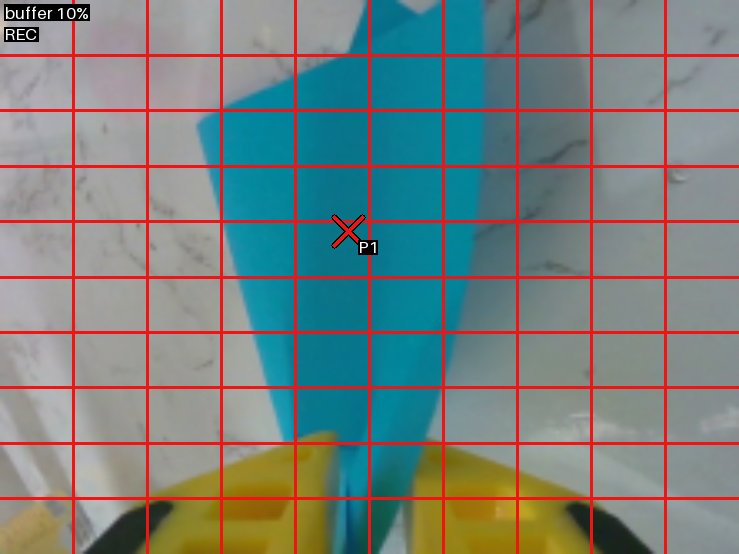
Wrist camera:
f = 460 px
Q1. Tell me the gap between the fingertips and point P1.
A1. Approx. 0.049 m.

